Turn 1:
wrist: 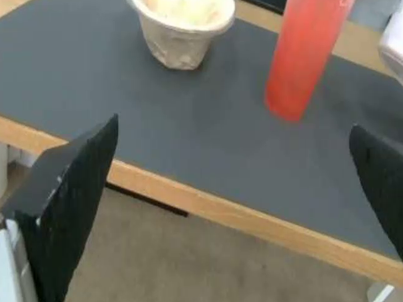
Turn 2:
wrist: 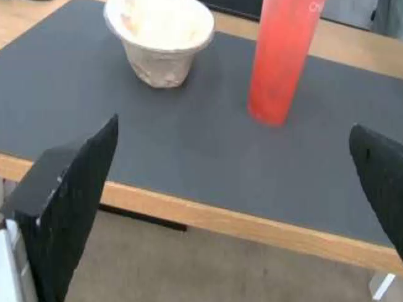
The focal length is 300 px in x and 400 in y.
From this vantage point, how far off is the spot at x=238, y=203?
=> 297 mm
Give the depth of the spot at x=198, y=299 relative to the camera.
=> 1133 mm
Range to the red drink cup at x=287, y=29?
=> 338 mm
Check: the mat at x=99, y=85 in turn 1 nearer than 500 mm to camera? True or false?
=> True
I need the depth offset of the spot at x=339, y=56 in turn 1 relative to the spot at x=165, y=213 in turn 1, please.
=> -728 mm
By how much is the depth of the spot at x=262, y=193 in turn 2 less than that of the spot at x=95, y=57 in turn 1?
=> 62 mm
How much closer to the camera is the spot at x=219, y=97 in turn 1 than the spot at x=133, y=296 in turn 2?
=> 717 mm
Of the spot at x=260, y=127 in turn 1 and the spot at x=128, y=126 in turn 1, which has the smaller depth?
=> The spot at x=128, y=126 in turn 1
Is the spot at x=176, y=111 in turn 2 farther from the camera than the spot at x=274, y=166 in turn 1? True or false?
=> True
